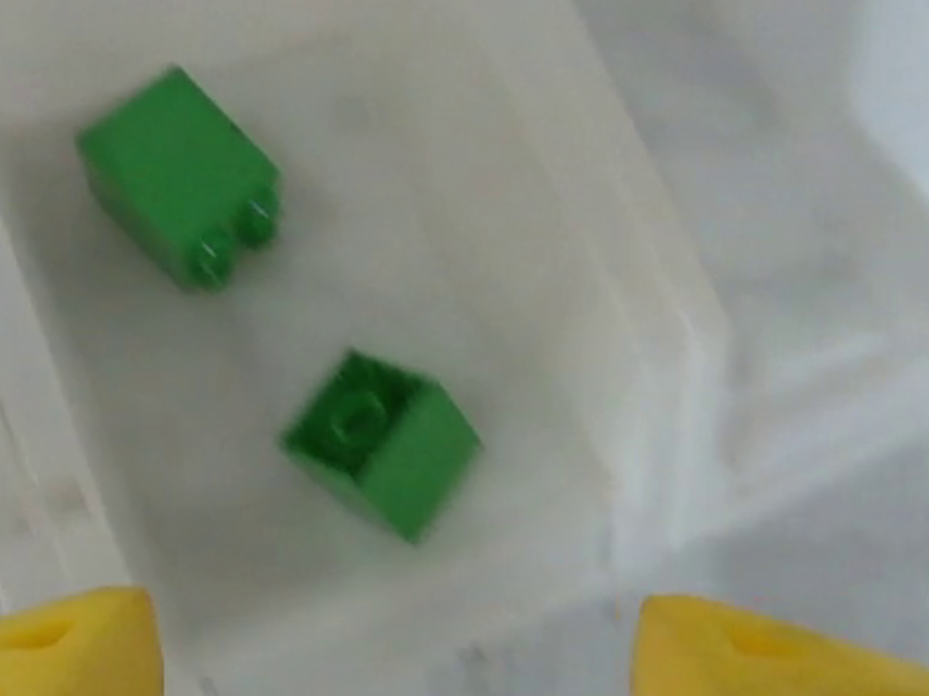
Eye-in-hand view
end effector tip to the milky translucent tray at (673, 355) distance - 0.106 metres
